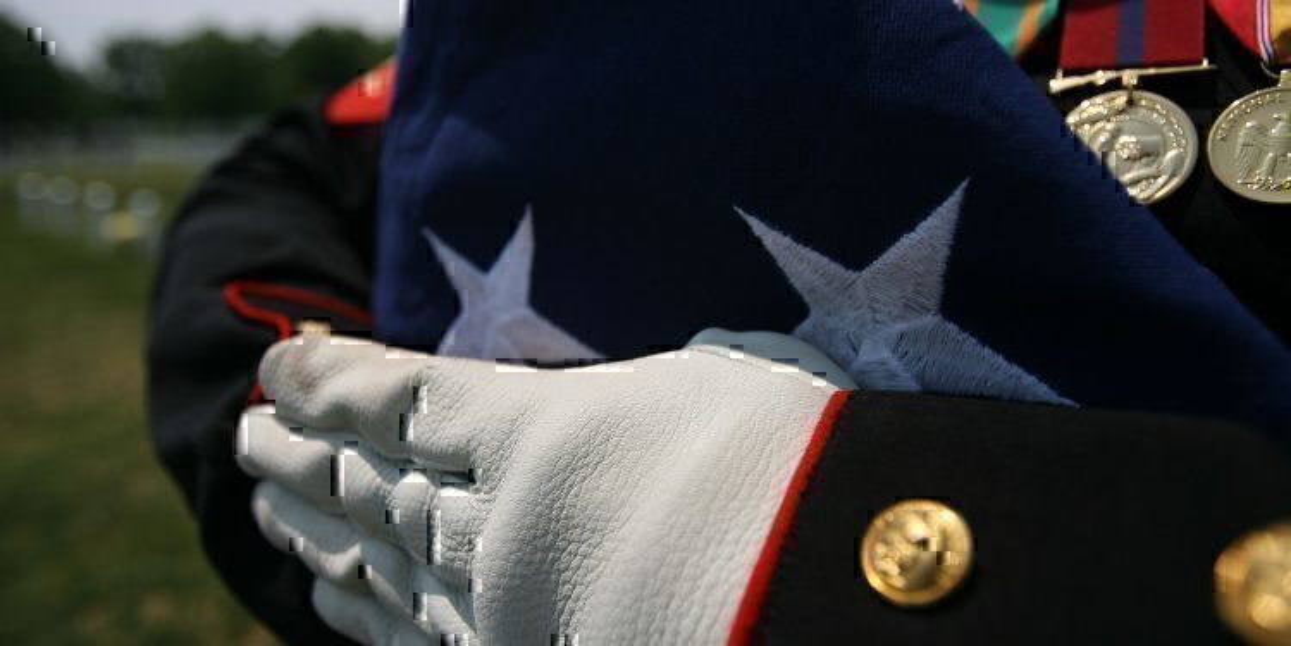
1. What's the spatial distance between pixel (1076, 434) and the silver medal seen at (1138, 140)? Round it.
approx 10 cm
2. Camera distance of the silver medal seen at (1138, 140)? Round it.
I'd say 24 cm.
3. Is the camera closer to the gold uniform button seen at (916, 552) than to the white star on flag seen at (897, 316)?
yep
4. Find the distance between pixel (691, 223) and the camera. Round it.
That's 28 cm.
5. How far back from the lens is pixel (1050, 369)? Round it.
Depth: 22 cm.
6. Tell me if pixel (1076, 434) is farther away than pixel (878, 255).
nope
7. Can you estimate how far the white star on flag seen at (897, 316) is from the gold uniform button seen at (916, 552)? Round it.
8 cm
